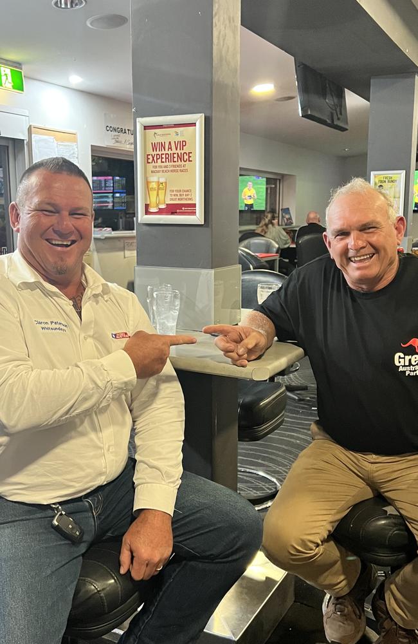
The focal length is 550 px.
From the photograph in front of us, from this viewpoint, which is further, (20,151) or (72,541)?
(20,151)

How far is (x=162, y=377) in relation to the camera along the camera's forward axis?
148 cm

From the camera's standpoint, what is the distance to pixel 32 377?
1151 mm

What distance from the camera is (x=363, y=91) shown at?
4980 mm

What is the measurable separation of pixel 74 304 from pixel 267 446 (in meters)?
2.06

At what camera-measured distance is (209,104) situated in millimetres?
1728

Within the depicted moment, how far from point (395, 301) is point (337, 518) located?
0.64 metres

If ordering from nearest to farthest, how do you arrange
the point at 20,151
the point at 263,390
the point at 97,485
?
the point at 97,485 → the point at 263,390 → the point at 20,151

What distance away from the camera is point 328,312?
1678mm

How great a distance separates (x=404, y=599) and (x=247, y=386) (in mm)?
991

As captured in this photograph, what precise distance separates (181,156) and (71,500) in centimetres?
112

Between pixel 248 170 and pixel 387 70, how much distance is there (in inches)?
221

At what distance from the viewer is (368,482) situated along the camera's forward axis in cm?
160

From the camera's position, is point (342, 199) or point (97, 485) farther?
point (342, 199)

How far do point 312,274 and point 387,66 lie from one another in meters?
3.32

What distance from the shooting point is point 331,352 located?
1.64 meters

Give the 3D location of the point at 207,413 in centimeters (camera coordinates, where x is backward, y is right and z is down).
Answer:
(-177, -1, 30)

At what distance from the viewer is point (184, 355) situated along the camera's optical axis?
60.0 inches

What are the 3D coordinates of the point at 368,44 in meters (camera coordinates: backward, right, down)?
(-3.68, 1.07, -1.86)

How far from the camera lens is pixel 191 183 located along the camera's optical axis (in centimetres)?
180

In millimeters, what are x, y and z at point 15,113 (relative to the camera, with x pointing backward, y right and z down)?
(-4105, -1457, -1563)

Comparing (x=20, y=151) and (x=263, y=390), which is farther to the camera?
(x=20, y=151)

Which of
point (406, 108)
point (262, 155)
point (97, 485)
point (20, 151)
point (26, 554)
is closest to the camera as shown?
point (26, 554)
